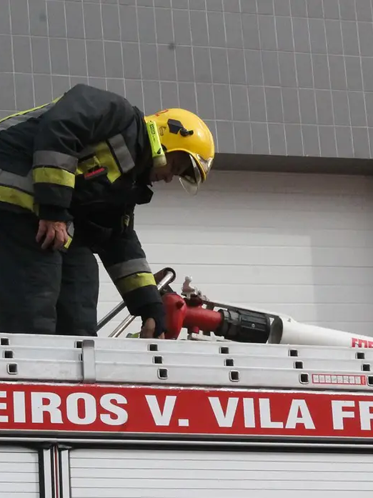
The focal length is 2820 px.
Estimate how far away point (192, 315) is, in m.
14.055
